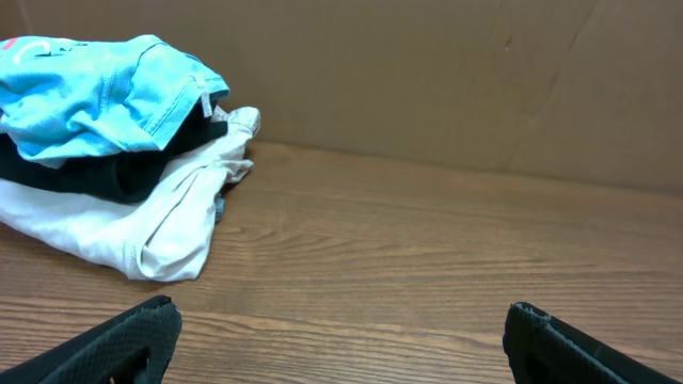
> In a list sorted by decreasing x-coordinate, would an object exactly at the image centre come before or after the black garment located at [120, 176]?
(A) after
(B) before
B
> Imagine wiping the image blank with a sideways stroke beginning at the right border. Does the black garment located at [120, 176] vanish ahead of the centre point?
(A) no
(B) yes
A
